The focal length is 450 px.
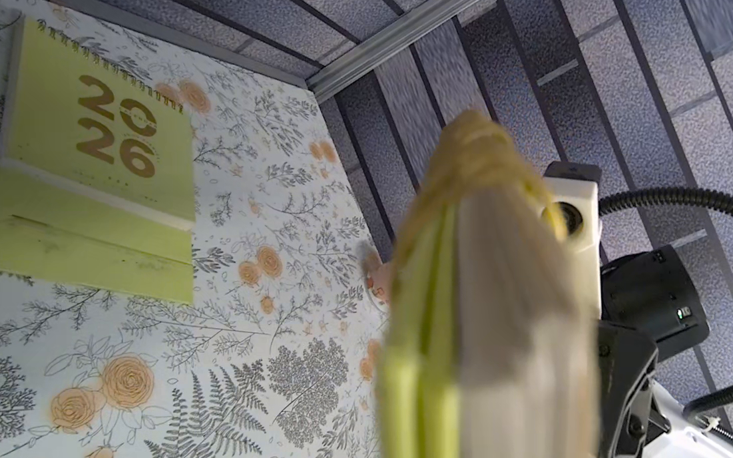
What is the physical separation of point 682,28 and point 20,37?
812mm

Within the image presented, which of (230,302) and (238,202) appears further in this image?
(238,202)

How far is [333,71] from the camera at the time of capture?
88.6 centimetres

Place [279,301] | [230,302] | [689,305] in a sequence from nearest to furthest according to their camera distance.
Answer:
[689,305] < [230,302] < [279,301]

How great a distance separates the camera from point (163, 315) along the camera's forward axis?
44.3cm

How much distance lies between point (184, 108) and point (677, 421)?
1.867 feet

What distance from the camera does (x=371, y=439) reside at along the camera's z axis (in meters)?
0.60

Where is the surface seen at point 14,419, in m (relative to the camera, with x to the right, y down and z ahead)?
(-0.218, 0.115, 0.331)

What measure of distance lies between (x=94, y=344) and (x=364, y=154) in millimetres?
605

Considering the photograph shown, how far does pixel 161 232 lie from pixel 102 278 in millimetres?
72

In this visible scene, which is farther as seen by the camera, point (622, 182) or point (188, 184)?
point (622, 182)

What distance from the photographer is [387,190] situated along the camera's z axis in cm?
89.4

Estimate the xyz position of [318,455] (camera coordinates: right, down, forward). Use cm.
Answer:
(-5.0, 24.0, 51.5)

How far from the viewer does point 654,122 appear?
26.16 inches

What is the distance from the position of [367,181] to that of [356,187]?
0.093 ft

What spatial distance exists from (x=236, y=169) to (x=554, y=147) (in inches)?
19.88

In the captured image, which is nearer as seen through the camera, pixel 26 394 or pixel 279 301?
pixel 26 394

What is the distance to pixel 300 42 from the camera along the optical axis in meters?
0.80

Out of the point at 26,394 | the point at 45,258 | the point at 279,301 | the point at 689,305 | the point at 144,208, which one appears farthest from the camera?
the point at 279,301

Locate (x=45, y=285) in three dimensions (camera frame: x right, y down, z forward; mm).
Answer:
(-226, 40, 378)

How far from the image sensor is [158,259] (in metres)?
0.46

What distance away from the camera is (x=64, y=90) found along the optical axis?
17.46 inches

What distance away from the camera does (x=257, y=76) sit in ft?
2.39
